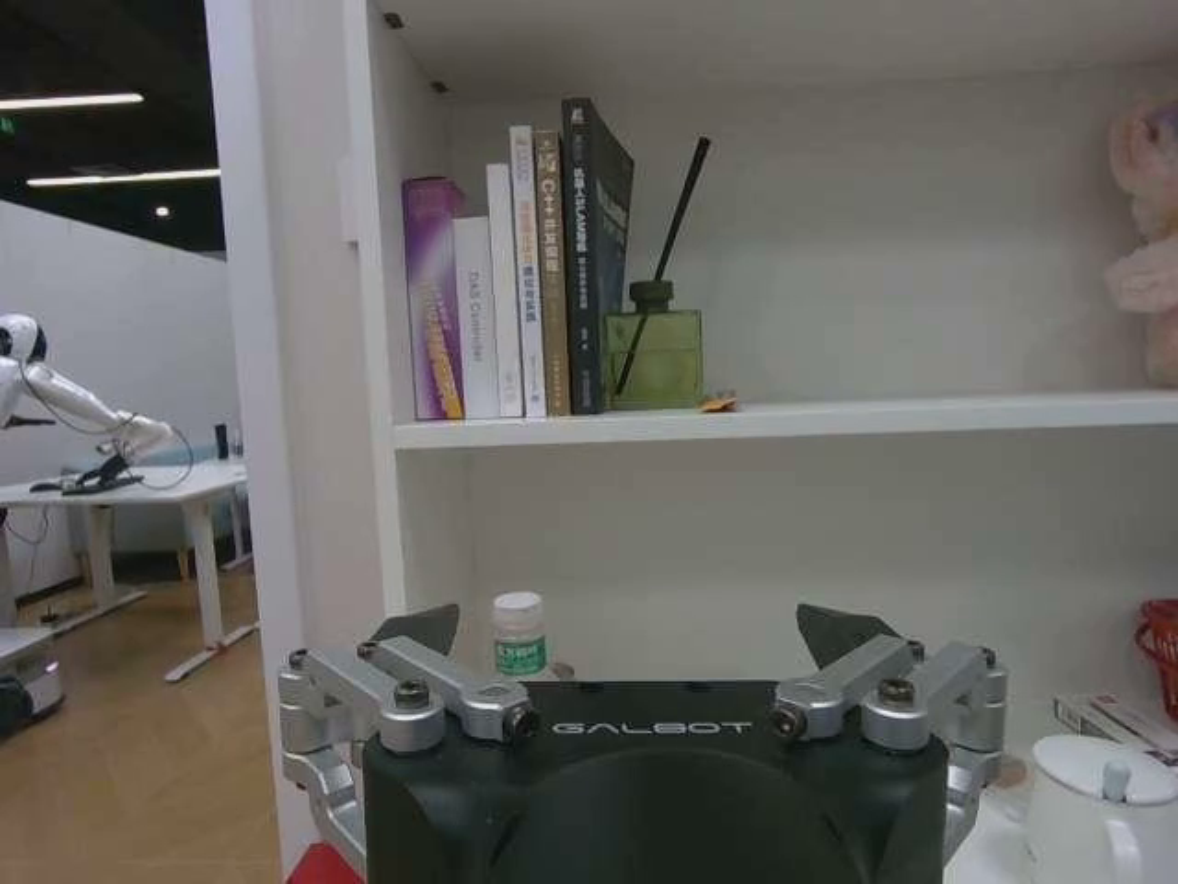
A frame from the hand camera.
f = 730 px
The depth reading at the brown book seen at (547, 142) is 59 cm.
